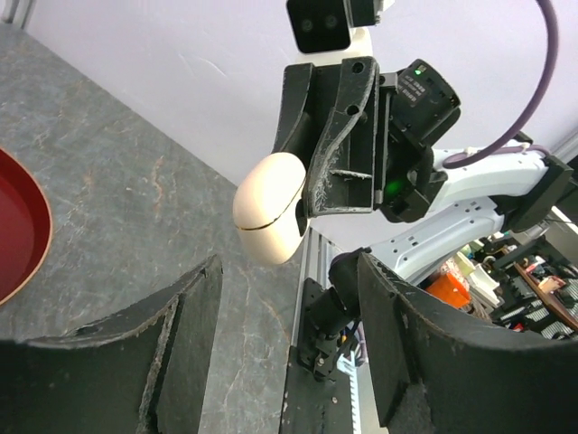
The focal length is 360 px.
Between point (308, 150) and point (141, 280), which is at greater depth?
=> point (141, 280)
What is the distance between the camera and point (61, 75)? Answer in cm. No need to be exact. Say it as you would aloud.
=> sixty-four centimetres
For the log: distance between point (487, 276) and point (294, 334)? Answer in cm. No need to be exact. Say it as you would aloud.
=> one hundred eight centimetres
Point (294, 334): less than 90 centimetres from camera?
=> yes
